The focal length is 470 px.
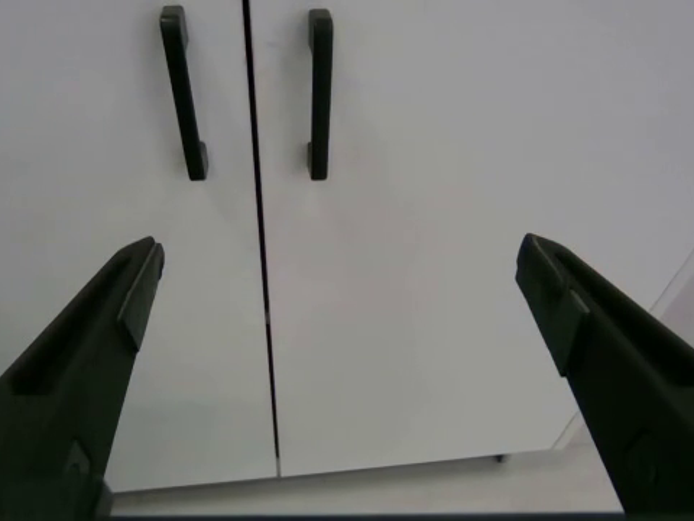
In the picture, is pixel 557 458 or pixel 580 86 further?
pixel 557 458

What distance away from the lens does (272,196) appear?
347 millimetres

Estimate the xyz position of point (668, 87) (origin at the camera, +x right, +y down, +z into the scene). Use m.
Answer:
(0.222, -0.120, 0.345)

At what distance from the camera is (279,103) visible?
30.0 centimetres

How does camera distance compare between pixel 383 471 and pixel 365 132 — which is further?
pixel 383 471

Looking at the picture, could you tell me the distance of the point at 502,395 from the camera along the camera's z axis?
0.602 metres

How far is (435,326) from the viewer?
487mm

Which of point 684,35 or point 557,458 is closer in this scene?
point 684,35

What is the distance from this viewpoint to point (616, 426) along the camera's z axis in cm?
9.1

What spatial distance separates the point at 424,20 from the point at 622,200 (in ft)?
0.790

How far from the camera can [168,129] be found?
29.7 cm

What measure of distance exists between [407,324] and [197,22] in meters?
0.328

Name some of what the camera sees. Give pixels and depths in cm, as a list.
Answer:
- double cabinet doors [427, 290]: 44.7 cm

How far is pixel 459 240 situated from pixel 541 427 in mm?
408

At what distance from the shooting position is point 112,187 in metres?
0.316

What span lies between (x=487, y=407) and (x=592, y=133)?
38.0 cm

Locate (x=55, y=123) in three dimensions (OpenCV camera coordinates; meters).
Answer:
(-0.182, -0.086, 0.280)

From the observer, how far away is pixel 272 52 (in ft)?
0.914
